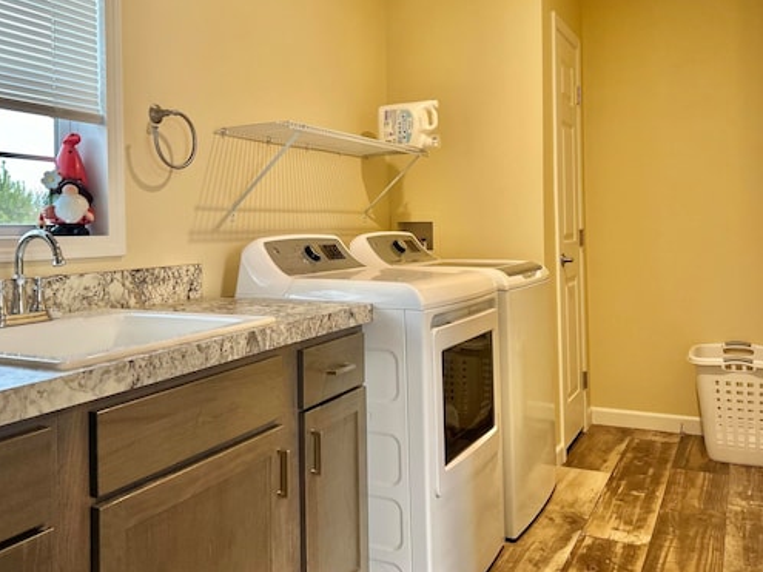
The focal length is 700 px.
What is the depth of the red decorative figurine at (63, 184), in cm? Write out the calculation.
Opposite edges: (68, 133), (67, 236)
Actual size ~ 26.4 cm
Apparent size = sqrt((68 - 67)**2 + (236 - 133)**2) = 103 px
Distance from the camera = focal length * actual size / apparent size = 700 * 26.4 / 103 = 179.4 cm
